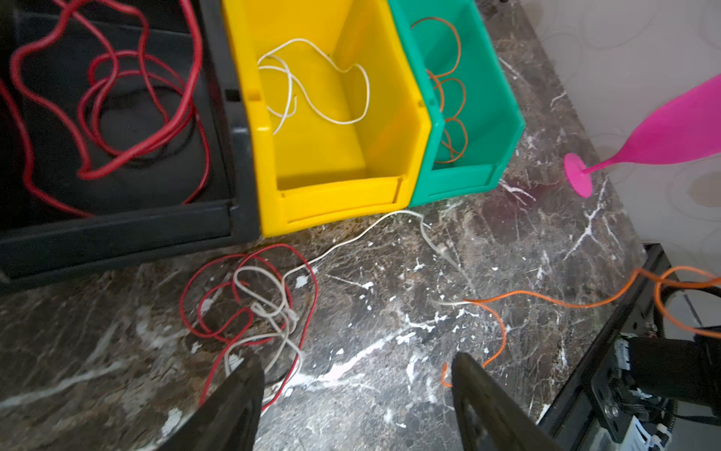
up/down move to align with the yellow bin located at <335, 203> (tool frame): Up 2.1 cm.
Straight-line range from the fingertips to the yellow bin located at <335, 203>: 10.5 cm.
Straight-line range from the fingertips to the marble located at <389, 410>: 13.2 cm.
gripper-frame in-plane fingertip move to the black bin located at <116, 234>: Left 11.5 cm and up 3.0 cm.
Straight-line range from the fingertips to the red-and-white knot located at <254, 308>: 10.6 cm.
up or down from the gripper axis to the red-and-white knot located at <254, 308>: Down.
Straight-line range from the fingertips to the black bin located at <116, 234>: 12.7 cm.
